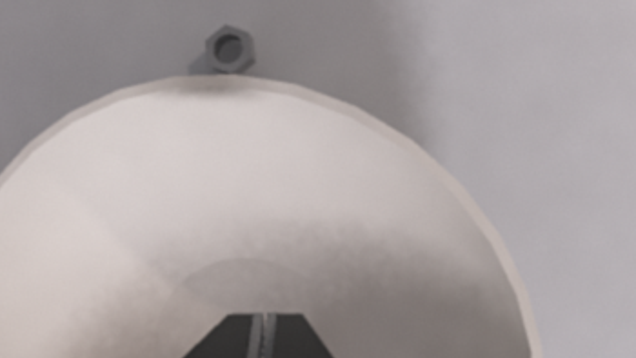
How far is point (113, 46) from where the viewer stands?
0.204 m

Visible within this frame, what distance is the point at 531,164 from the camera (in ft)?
0.624

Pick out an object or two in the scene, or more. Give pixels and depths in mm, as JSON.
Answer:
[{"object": "nut", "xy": [217, 44], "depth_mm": 195}, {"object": "bowl", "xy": [240, 233], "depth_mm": 194}]

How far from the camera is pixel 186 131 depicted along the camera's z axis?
16.5 centimetres

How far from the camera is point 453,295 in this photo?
0.165 meters

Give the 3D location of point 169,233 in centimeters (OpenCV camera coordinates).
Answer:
(-5.3, 1.9, 19.4)

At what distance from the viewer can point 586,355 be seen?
18.8 centimetres

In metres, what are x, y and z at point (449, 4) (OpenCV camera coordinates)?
(0.048, -0.064, 0.193)

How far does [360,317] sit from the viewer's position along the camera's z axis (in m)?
0.190

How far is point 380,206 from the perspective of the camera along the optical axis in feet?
0.558

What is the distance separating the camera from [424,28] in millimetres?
194
